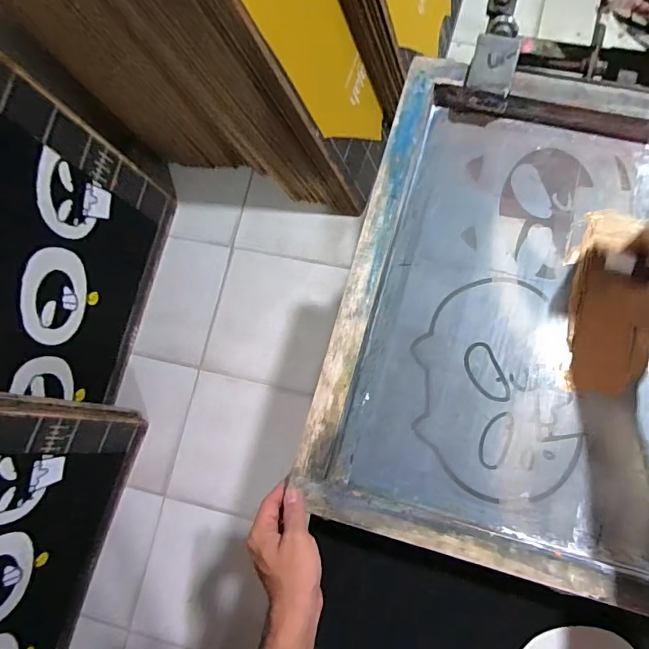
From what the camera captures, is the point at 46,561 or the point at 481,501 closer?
the point at 481,501

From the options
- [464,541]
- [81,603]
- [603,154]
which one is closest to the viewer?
[464,541]

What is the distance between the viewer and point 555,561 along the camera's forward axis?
1.294 feet

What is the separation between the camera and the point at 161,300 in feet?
5.07

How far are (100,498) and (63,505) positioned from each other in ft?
0.42

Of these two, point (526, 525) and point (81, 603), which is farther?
point (81, 603)

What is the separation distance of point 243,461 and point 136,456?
0.33 meters

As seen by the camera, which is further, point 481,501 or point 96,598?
point 96,598

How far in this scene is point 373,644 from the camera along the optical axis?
0.49m

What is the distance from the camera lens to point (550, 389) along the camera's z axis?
0.47 m

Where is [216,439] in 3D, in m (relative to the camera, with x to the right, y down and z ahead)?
(-0.327, 0.369, 1.432)

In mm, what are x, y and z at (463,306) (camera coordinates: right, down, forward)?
(169, -19, 527)

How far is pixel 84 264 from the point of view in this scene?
1344 millimetres

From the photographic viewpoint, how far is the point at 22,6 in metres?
1.17

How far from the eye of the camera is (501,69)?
553mm

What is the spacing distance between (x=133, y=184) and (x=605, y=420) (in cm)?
141.1

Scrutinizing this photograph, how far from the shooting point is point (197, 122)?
4.706 ft

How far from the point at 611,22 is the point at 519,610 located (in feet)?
2.44

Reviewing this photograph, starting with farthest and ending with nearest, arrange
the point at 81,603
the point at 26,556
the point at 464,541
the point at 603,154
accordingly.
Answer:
the point at 81,603 → the point at 26,556 → the point at 603,154 → the point at 464,541

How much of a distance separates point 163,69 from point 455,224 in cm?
95.9

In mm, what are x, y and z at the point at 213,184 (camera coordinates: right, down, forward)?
(-343, -439, 1605)

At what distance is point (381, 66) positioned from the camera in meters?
1.21

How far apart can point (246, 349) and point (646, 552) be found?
1218mm
